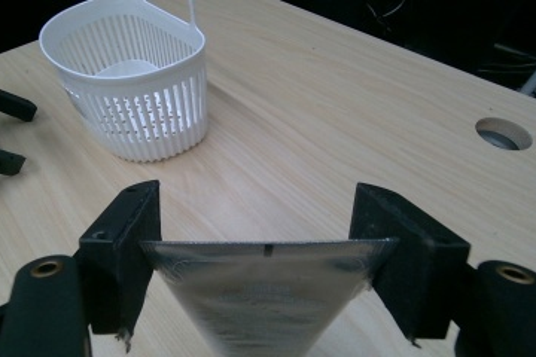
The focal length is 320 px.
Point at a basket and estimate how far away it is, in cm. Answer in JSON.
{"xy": [125, 51], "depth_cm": 37.3}
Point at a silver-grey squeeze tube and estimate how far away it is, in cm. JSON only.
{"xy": [262, 293], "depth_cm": 7.4}
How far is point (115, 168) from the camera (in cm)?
31.8
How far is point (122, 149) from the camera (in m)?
0.306
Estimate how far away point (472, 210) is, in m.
0.273
